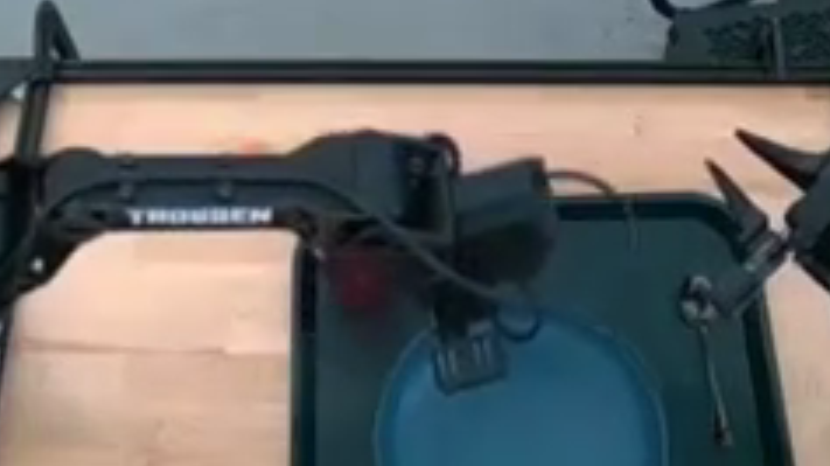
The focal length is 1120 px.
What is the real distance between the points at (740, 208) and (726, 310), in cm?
7.7
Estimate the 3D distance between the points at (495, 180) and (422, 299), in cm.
15.4
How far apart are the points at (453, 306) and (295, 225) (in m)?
0.188
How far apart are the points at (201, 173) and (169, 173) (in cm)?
1.9
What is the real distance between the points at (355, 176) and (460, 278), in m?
0.158
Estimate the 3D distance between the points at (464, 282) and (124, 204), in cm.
27.1
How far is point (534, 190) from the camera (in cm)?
74.2
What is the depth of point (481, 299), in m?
0.862
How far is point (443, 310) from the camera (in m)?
0.870
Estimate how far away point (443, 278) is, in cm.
81.8
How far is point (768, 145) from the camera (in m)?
0.823
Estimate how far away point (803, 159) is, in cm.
80.7
